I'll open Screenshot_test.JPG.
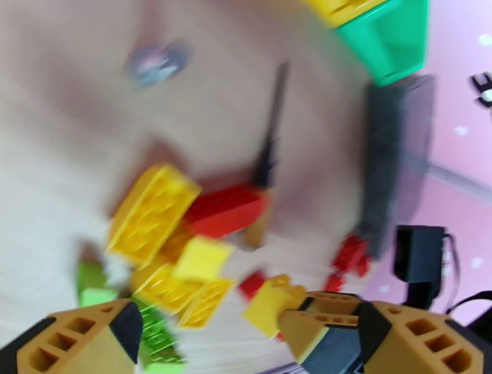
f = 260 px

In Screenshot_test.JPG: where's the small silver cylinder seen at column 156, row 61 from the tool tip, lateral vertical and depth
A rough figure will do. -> left: 0.05 m, up: 0.09 m and forward: 0.09 m
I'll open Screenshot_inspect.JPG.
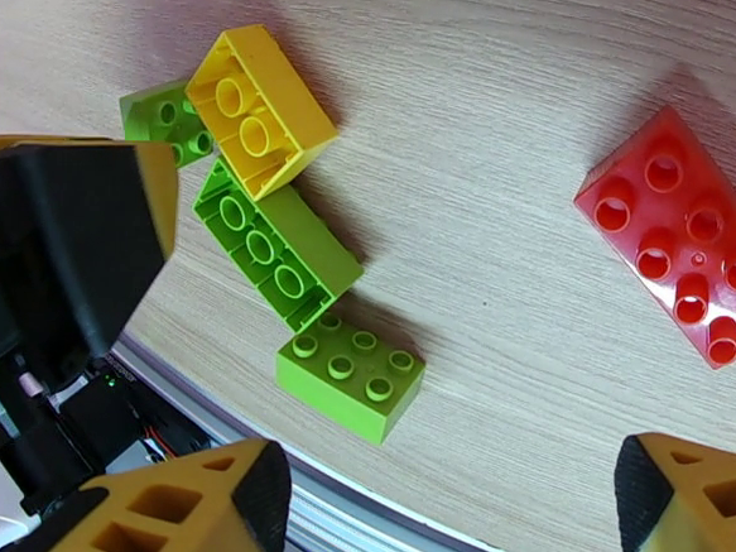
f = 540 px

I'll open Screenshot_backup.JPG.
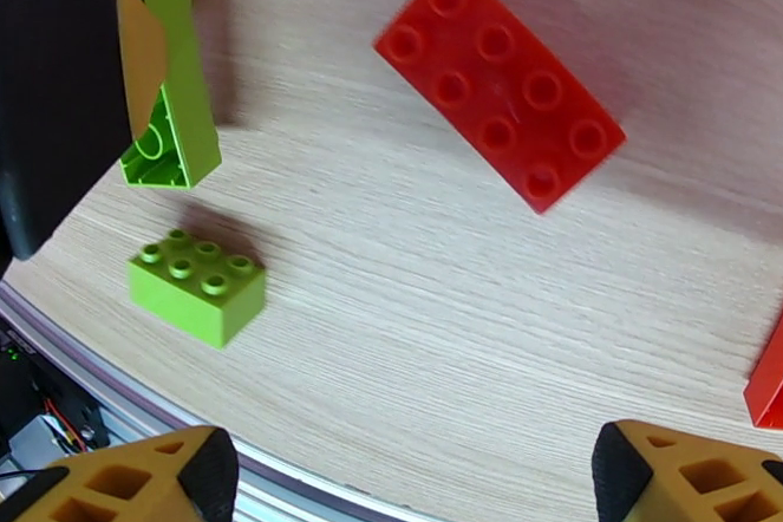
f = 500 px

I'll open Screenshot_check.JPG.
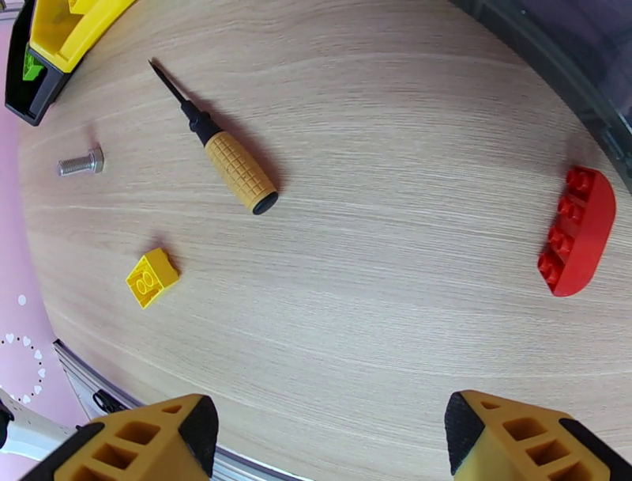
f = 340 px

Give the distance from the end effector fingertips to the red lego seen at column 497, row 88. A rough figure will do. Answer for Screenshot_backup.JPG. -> 0.09 m
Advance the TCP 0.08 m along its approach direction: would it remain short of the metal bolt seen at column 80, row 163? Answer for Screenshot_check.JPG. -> yes
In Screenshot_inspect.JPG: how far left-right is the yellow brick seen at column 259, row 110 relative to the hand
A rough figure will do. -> left: 0.06 m
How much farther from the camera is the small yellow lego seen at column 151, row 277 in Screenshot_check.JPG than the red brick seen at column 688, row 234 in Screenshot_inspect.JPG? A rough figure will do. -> 0.13 m
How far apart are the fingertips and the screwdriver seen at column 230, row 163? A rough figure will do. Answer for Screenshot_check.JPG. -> 0.15 m
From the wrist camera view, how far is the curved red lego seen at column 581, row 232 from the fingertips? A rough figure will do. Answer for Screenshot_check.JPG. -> 0.13 m
